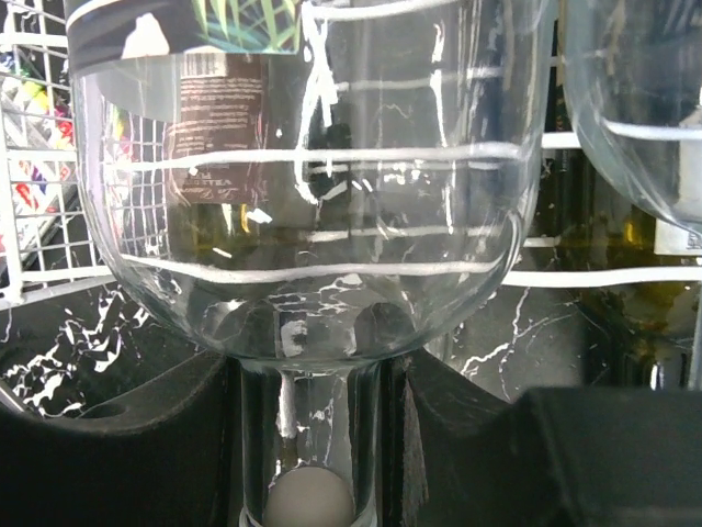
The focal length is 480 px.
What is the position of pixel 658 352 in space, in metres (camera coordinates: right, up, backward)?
(0.117, -0.034, -0.181)

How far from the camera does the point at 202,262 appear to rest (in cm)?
7.4

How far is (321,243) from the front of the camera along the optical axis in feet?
0.231

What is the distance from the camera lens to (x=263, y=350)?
8.1cm

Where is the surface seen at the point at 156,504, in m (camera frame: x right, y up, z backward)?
(-0.025, -0.031, -0.059)

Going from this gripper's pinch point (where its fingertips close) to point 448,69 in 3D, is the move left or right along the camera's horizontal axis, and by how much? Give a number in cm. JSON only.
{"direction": "right", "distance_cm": 2.4}

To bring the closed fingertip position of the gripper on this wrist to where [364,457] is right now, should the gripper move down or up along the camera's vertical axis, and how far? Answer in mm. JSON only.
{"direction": "down", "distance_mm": 20}

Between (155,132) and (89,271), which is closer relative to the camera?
(155,132)

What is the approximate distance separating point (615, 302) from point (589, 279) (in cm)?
5.0

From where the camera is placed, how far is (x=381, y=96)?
0.213 ft

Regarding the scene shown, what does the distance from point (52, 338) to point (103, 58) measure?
0.329 meters

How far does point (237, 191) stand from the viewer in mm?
69

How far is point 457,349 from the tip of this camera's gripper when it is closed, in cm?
13.1

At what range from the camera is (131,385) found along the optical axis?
323mm

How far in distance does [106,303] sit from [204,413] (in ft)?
0.917

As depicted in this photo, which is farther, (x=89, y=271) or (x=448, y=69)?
(x=89, y=271)

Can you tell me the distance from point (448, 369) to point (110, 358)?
0.297m

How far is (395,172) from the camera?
2.65 inches

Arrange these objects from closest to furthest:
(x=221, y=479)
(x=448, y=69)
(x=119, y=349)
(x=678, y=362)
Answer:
(x=448, y=69) < (x=221, y=479) < (x=678, y=362) < (x=119, y=349)

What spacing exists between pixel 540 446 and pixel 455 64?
0.052 m

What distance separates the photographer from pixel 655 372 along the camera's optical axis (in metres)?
0.184

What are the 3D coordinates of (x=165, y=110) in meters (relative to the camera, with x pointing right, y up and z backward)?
(-0.028, 0.023, -0.071)

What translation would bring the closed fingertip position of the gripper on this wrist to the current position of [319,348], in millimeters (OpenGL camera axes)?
(5, 5, 69)

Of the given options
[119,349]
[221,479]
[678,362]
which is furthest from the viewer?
[119,349]

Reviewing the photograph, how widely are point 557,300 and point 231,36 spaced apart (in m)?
0.218

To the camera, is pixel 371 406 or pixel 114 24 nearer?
pixel 114 24

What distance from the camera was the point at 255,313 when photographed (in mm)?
77
